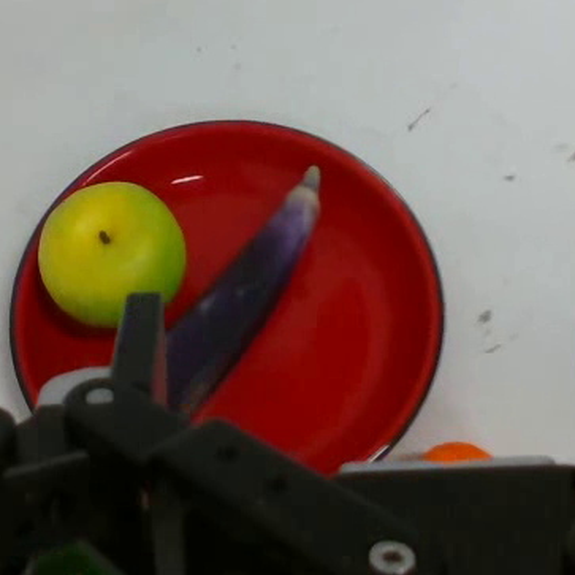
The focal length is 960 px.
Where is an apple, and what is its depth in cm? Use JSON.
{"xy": [111, 239], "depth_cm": 53.1}
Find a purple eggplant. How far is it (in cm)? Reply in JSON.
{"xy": [206, 342], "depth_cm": 53.3}
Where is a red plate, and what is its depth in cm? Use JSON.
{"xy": [330, 384], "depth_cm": 54.3}
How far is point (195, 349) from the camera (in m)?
0.530
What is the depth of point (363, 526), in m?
0.098
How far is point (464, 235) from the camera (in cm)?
60.0
